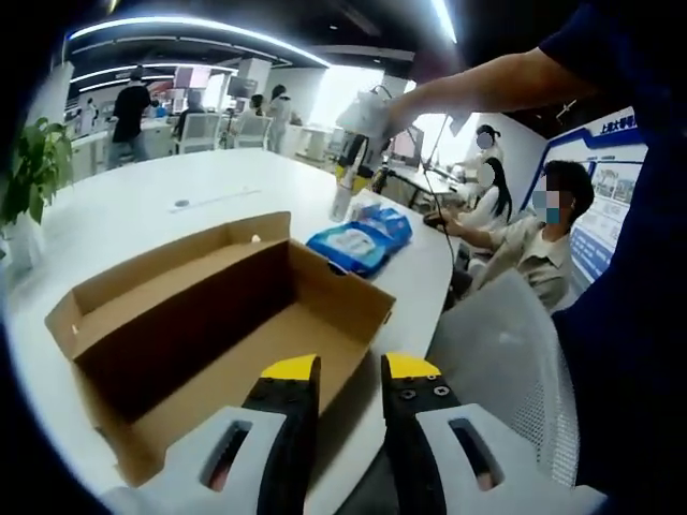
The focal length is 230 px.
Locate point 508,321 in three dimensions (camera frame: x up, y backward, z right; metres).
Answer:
(-0.087, -0.238, 0.206)

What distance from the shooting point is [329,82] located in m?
4.177

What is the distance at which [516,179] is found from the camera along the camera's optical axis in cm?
356.3

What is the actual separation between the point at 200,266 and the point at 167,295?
0.491ft

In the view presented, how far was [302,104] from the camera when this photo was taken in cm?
452.2

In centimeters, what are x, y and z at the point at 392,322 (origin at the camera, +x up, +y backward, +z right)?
(-10.3, -33.5, 6.2)

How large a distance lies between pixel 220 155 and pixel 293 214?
68.9cm

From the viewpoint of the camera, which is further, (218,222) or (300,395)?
(218,222)

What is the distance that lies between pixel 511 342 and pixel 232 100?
13.631 feet

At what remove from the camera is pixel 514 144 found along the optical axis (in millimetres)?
3321

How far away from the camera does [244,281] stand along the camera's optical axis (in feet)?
0.753

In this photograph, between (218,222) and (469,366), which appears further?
(218,222)

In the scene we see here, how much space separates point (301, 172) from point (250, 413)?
0.958 metres

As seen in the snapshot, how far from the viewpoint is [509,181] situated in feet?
12.002

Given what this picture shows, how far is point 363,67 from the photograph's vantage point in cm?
382.2

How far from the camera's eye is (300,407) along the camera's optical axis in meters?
0.060

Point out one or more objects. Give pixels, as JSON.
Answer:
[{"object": "grey mesh chair", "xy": [506, 355]}, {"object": "potted plant", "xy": [33, 173]}]

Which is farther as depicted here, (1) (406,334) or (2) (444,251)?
(2) (444,251)
